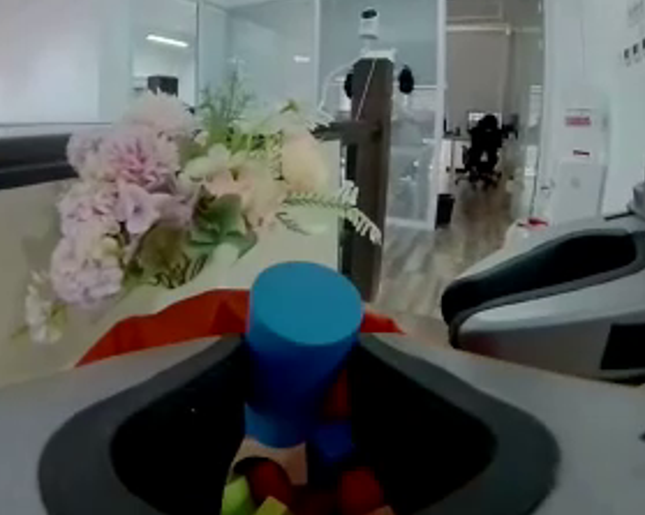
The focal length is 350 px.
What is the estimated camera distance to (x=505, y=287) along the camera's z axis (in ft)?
0.521

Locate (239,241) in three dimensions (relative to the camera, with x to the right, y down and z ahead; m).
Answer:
(-0.051, -0.009, 0.214)

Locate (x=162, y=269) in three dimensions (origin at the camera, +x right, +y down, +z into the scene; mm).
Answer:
(-111, 12, 235)

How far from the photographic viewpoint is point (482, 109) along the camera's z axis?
3.654 meters

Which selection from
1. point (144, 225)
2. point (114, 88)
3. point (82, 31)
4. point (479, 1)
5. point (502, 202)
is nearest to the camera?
point (144, 225)

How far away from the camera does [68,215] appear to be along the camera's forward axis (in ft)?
0.578

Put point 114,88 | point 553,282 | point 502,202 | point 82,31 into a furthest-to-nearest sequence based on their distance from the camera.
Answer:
point 502,202, point 114,88, point 82,31, point 553,282

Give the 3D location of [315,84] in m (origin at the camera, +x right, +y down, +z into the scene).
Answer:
(-0.058, -1.804, 3.335)

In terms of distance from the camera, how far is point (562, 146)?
222.7cm

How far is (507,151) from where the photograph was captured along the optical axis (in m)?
3.738

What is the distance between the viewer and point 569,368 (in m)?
0.115

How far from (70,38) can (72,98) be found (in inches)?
21.49

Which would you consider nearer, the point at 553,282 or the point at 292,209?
the point at 553,282

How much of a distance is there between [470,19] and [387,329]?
429.3 centimetres

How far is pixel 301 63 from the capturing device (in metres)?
3.297

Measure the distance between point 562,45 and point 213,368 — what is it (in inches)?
134.59

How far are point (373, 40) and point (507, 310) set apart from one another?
132.1 centimetres

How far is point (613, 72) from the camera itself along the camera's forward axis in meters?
1.682

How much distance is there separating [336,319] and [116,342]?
135 millimetres

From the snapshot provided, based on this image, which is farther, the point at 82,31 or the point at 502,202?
the point at 502,202

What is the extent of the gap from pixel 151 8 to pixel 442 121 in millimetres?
3115

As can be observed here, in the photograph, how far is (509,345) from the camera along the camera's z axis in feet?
0.401
